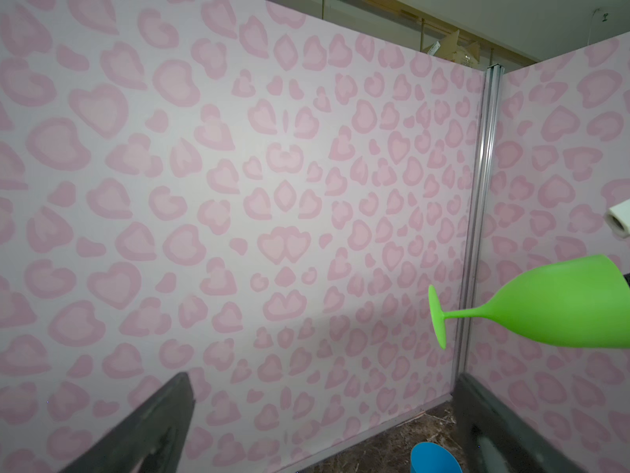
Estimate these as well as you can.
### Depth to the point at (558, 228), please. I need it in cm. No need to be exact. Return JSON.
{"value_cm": 63}

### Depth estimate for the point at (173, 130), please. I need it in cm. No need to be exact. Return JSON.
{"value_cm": 46}

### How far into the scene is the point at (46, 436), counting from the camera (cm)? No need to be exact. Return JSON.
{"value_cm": 44}

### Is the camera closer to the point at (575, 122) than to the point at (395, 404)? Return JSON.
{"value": true}

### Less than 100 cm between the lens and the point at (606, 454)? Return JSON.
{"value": true}

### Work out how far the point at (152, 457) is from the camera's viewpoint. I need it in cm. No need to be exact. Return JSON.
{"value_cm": 8}

